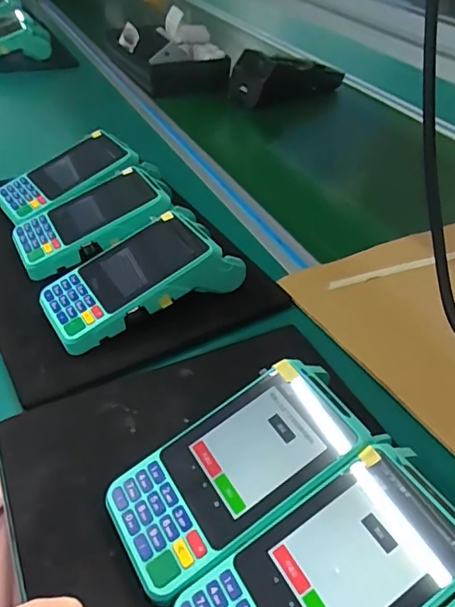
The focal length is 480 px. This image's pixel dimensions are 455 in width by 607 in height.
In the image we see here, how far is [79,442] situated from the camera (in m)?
0.33

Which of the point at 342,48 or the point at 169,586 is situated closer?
the point at 169,586

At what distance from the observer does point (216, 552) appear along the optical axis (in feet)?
0.83

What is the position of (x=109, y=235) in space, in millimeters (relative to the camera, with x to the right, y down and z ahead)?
(-114, -65, 462)

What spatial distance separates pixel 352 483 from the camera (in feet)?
0.86

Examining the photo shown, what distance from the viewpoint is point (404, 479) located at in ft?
0.85

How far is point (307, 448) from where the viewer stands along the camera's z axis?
28.0 cm

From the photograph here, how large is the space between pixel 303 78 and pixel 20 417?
791mm

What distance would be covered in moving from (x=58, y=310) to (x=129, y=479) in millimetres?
173

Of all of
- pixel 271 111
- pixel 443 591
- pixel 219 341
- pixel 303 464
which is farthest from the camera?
pixel 271 111

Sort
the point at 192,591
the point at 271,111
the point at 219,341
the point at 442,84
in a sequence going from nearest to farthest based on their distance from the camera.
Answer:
the point at 192,591 → the point at 219,341 → the point at 442,84 → the point at 271,111

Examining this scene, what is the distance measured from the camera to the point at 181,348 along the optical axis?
0.40 m

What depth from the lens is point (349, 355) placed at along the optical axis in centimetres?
42.3

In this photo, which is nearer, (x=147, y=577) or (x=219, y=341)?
(x=147, y=577)

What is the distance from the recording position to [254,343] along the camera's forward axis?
1.349ft

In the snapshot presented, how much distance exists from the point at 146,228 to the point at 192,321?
99 millimetres

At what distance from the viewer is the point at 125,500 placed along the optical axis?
0.28m

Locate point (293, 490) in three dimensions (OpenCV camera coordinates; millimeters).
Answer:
(37, 104, 267)

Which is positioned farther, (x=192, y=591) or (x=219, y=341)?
(x=219, y=341)

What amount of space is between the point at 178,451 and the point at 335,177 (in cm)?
80.1

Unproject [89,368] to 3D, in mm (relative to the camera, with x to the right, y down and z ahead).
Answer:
(-110, 52, 383)

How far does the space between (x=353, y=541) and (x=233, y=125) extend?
728mm

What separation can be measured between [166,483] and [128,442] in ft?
0.21
